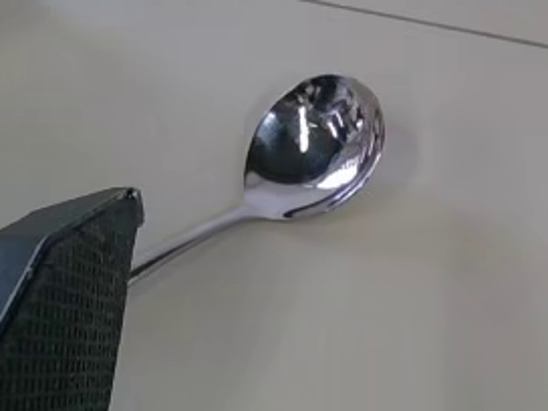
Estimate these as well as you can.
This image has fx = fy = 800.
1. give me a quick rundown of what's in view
A shiny spoon is lying on a pale, plain surface, with reflections in its bowl. A dark, textured gripper finger comes in from the lower left and hides part of the handle. A thin dark line crosses the surface at the top right.
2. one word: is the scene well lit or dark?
Well-lit
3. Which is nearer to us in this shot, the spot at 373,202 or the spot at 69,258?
I'd say the spot at 69,258.
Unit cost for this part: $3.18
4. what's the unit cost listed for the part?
$3.18 per unit
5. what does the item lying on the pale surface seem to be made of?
It looks like shiny, polished metal.
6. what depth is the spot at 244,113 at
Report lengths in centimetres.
Its depth is about 26.6 centimeters.
